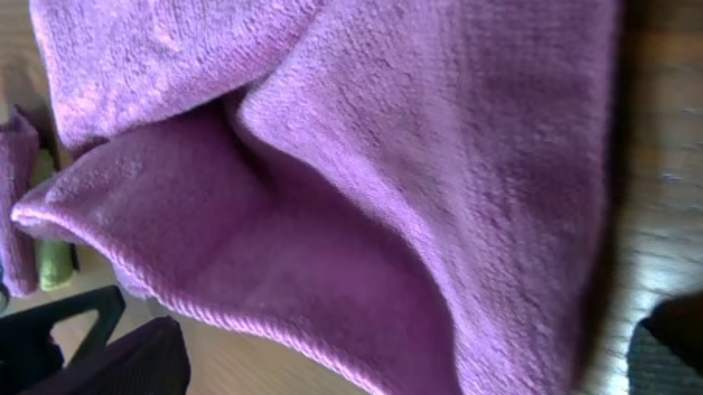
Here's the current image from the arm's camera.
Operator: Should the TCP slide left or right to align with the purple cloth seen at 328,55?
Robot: left
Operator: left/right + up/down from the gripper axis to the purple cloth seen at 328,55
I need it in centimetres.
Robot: 1.4 left; 5.1 up
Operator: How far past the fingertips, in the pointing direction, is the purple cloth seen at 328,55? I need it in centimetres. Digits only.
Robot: 2.4
